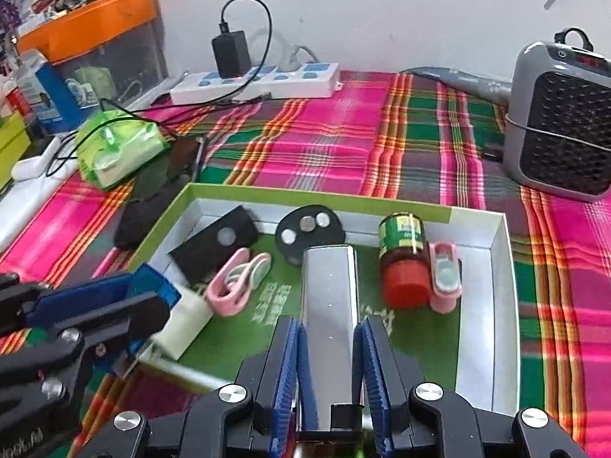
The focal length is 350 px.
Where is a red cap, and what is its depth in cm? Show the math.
Location: (405, 278)
Opposite edges: (382, 284), (431, 284)
Size in pixels = 431 - 382 = 49 px
Physical size ≈ 2.7 cm
Depth = focal length * physical size / size in pixels = 350 * 2.7 / 49 = 19.3 cm
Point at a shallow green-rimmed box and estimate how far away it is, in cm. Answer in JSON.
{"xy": [468, 350], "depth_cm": 18.2}
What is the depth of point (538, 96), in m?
0.21
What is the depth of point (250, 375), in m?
0.09
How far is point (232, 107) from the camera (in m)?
0.44
